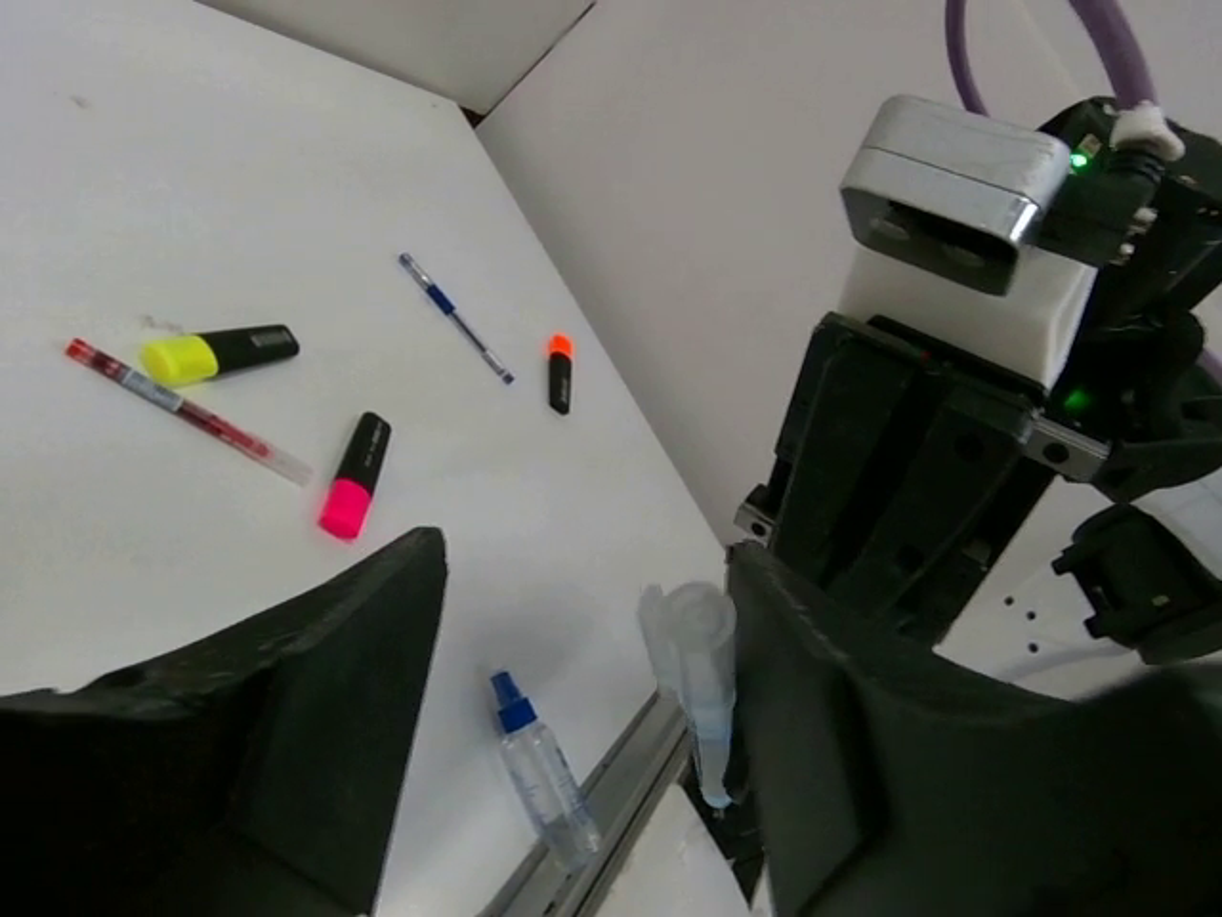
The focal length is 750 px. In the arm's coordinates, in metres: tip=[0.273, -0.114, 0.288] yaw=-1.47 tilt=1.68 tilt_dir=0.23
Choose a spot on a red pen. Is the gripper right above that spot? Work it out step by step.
Red pen: pixel (186, 407)
Spot straight below the gripper: (27, 892)
Error right in the image ≈ -0.054 m (measured in the arm's xy plane; from this camera angle, the point appears right of the landing spot)
Error up in the image ≈ 0.233 m
Image right, in the arm's axes = (cos(yaw), sin(yaw)) = (cos(-1.47), sin(-1.47)) = (0.101, -0.995)
Image up, in the arm's axes = (-sin(yaw), cos(yaw)) = (0.995, 0.101)
Move = error right * image right + error up * image up = -0.054 * (0.101, -0.995) + 0.233 * (0.995, 0.101) = (0.226, 0.077) m
New position = tip + move = (0.273, -0.114) + (0.226, 0.077) = (0.499, -0.037) m
Distance to move = sqrt(0.226^2 + 0.077^2) = 0.239 m
Lined up (within 0.02 m)? 0.239 >= 0.02, so no
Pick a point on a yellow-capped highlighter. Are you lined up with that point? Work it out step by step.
Yellow-capped highlighter: pixel (220, 352)
Spot straight below the gripper: (27, 892)
Error right in the image ≈ -0.057 m (measured in the arm's xy plane; from this camera angle, the point appears right of the landing spot)
Error up in the image ≈ 0.274 m
Image right, in the arm's axes = (cos(yaw), sin(yaw)) = (cos(-1.47), sin(-1.47)) = (0.101, -0.995)
Image up, in the arm's axes = (-sin(yaw), cos(yaw)) = (0.995, 0.101)
Move = error right * image right + error up * image up = -0.057 * (0.101, -0.995) + 0.274 * (0.995, 0.101) = (0.267, 0.084) m
New position = tip + move = (0.273, -0.114) + (0.267, 0.084) = (0.540, -0.030) m
Distance to move = sqrt(0.267^2 + 0.084^2) = 0.280 m
Lined up (within 0.02 m)? 0.280 >= 0.02, so no
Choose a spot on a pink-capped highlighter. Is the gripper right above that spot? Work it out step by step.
Pink-capped highlighter: pixel (354, 476)
Spot straight below the gripper: (27, 892)
Error right in the image ≈ 0.048 m
Error up in the image ≈ 0.253 m
Image right, in the arm's axes = (cos(yaw), sin(yaw)) = (cos(-1.47), sin(-1.47)) = (0.101, -0.995)
Image up, in the arm's axes = (-sin(yaw), cos(yaw)) = (0.995, 0.101)
Move = error right * image right + error up * image up = 0.048 * (0.101, -0.995) + 0.253 * (0.995, 0.101) = (0.257, -0.022) m
New position = tip + move = (0.273, -0.114) + (0.257, -0.022) = (0.530, -0.136) m
Distance to move = sqrt(0.257^2 + (-0.022)^2) = 0.258 m
Lined up (within 0.02 m)? 0.258 >= 0.02, so no
